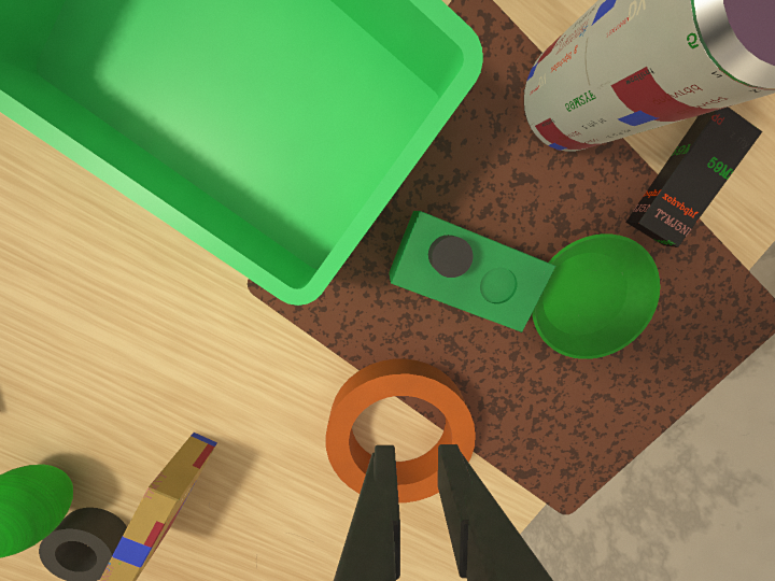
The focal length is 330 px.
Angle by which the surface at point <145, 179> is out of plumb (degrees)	0
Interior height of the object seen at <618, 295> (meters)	0.012
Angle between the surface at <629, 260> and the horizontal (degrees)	42
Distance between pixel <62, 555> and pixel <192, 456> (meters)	0.156
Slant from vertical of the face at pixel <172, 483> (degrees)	0
